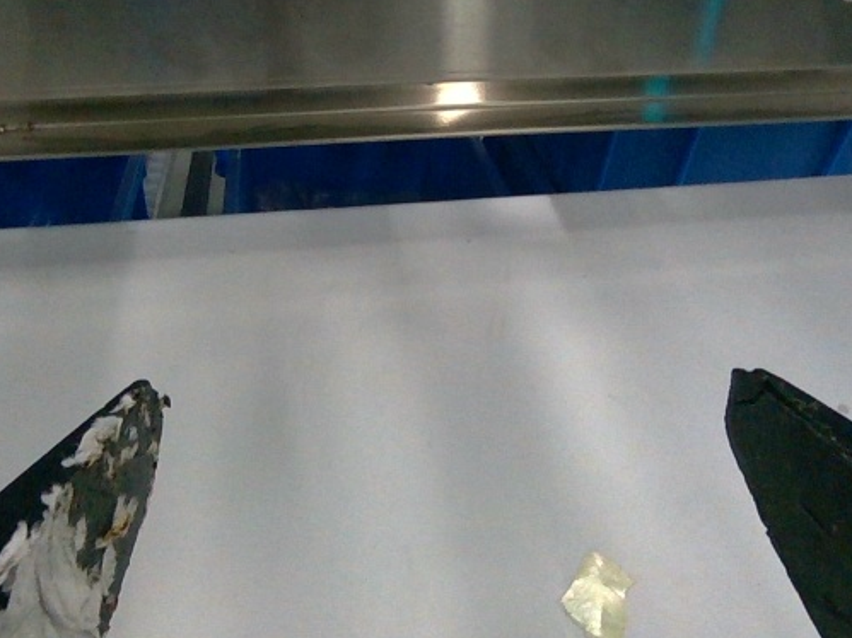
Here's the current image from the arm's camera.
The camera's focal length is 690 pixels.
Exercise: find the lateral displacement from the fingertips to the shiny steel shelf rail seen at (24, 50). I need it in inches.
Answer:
left 6.5 in
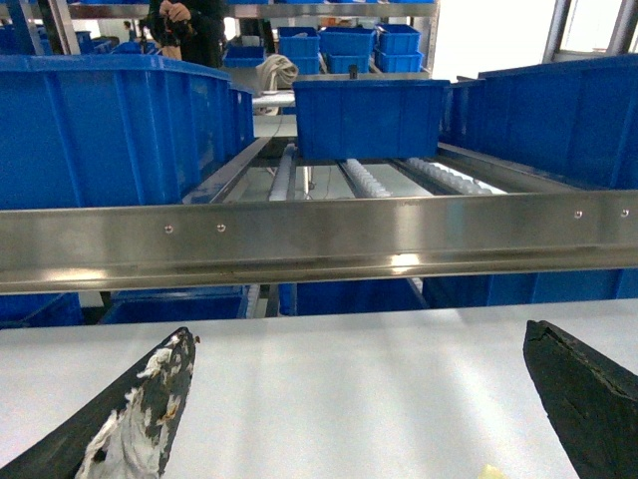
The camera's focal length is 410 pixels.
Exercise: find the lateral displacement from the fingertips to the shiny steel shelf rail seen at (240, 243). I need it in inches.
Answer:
left 4.1 in
